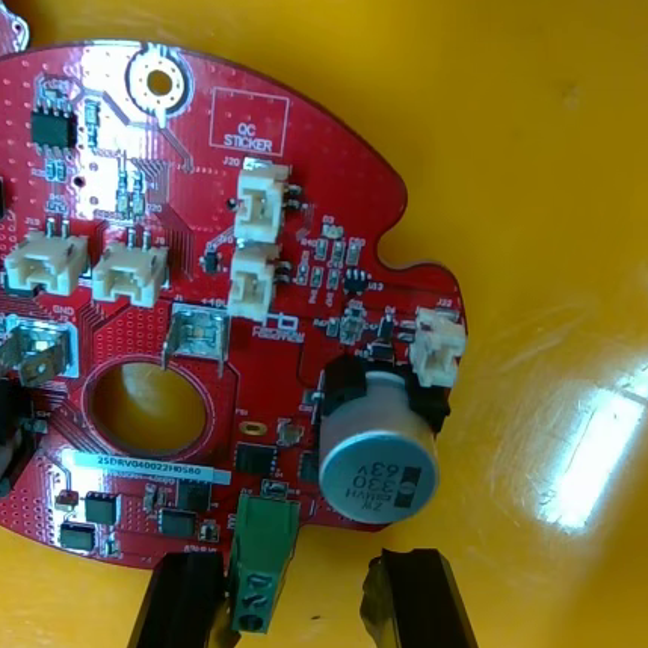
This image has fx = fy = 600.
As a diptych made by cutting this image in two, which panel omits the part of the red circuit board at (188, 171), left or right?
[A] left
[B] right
[B]
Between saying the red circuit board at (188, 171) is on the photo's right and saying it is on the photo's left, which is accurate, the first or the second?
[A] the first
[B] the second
[B]
